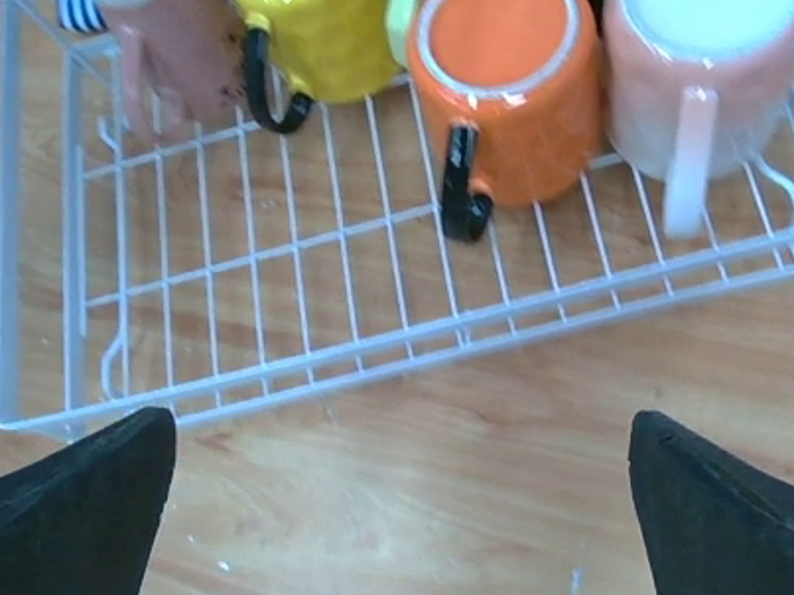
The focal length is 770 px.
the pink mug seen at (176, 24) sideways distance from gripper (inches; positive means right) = -5.0
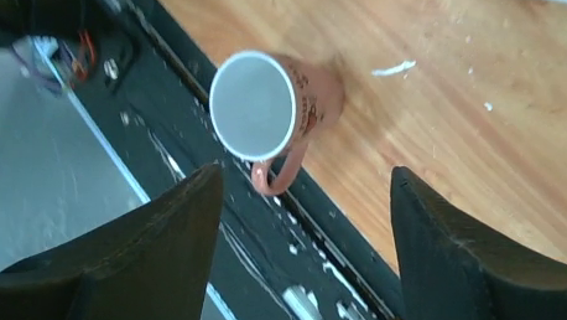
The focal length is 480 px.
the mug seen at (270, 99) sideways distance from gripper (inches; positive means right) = -1.3
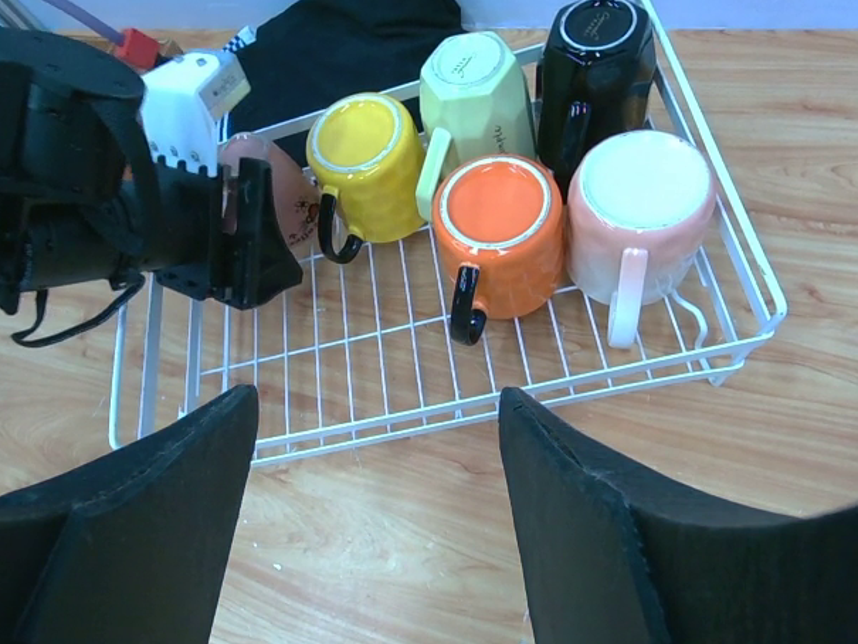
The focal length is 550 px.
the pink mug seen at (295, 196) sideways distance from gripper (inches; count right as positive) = -3.0
